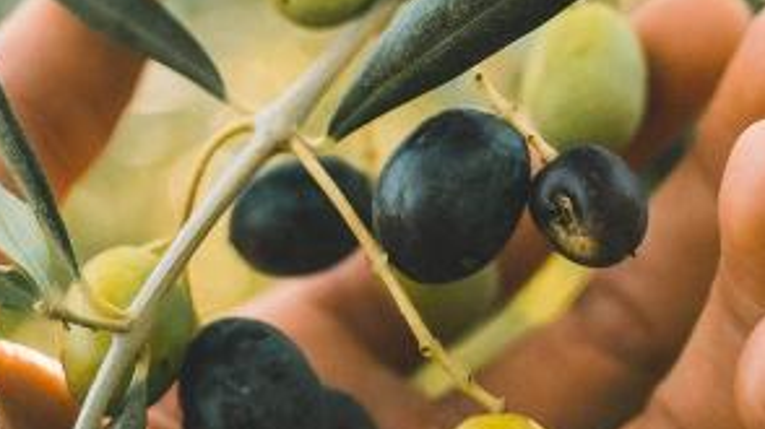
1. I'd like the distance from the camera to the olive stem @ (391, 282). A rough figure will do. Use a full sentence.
The distance from the camera to the olive stem @ (391, 282) is 0.26 m.
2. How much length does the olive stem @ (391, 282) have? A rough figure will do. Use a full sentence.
Physically, the olive stem @ (391, 282) is about 0.04 m in length.
